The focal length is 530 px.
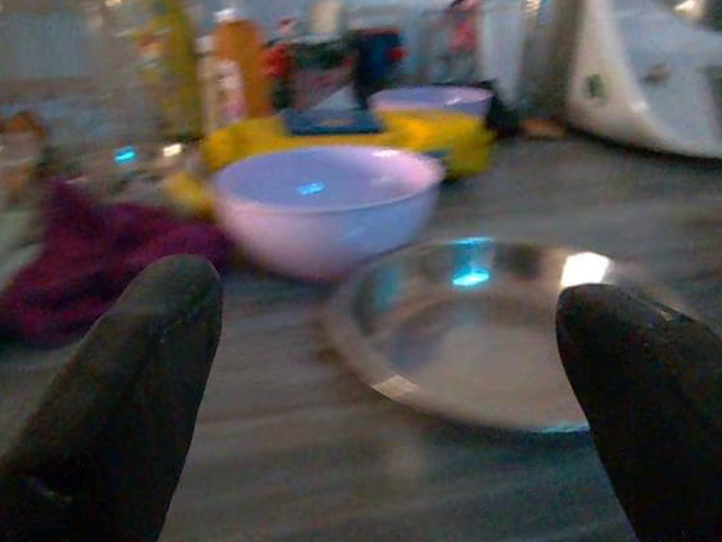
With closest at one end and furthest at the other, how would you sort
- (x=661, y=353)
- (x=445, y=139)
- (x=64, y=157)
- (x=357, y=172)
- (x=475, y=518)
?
(x=661, y=353) → (x=475, y=518) → (x=357, y=172) → (x=445, y=139) → (x=64, y=157)

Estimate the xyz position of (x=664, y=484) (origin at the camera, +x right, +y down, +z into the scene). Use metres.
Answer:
(0.040, 0.028, 0.069)

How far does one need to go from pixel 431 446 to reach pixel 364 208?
123mm

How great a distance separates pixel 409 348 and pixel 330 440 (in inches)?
2.60

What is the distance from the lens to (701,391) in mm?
65

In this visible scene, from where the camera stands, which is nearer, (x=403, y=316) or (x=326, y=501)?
(x=326, y=501)

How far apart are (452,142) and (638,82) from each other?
231 millimetres

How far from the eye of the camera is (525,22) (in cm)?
69.0

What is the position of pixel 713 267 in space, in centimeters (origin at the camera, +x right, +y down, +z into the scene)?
(22.9, -0.2, 34.0)

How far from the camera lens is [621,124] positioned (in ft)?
1.875

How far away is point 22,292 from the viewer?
27.9 cm

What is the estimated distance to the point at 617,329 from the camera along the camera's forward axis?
8.2 cm

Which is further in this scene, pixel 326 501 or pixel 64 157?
pixel 64 157

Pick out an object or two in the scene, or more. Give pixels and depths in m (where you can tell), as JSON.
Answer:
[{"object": "plate", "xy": [492, 336], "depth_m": 0.271}, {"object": "bowl", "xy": [321, 202]}]

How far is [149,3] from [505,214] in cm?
51.3

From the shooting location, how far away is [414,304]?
0.937ft

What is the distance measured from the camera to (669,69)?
0.539 m

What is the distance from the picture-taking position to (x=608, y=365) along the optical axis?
3.28 inches
